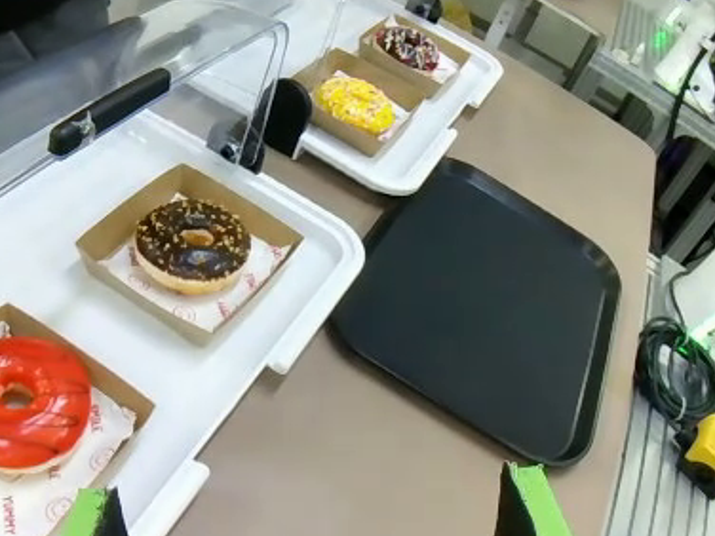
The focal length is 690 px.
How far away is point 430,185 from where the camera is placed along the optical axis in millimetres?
759

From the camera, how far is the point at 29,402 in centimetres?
39.8

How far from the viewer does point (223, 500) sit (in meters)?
0.433

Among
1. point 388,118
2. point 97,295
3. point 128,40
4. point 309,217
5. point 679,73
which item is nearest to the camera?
point 128,40

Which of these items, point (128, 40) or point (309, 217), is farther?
point (309, 217)

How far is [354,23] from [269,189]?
1.514ft

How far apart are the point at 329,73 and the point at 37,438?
58.8 cm

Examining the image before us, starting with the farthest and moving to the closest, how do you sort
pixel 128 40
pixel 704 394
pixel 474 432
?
1. pixel 704 394
2. pixel 474 432
3. pixel 128 40

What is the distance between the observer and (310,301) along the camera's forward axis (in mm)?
551

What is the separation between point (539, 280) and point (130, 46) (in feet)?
1.558

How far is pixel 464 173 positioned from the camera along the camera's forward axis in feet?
2.599

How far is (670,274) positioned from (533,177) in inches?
17.13

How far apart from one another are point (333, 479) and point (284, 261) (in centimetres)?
19.2

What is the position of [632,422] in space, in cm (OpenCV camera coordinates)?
(36.0, 19.6, 83.3)

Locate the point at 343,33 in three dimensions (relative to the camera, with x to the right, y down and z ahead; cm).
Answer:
(-1.5, -33.2, 93.9)

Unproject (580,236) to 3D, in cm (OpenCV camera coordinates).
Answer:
(26.4, -3.7, 78.6)

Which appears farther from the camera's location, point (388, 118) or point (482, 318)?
point (388, 118)

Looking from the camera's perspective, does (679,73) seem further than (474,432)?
Yes

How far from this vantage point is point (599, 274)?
30.18 inches

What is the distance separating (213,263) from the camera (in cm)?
53.2

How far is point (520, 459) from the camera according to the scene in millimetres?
545

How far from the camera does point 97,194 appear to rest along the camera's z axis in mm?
567

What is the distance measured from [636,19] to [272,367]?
6.041ft
